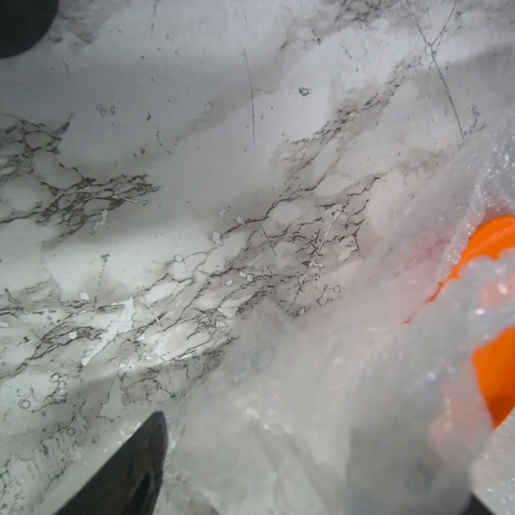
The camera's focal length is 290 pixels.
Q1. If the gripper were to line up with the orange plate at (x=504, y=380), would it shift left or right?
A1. Right.

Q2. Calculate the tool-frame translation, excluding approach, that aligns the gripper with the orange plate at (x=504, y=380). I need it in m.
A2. Right: 0.188m, then down: 0.093m.

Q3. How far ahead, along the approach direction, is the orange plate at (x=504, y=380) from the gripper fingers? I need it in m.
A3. 0.103m.

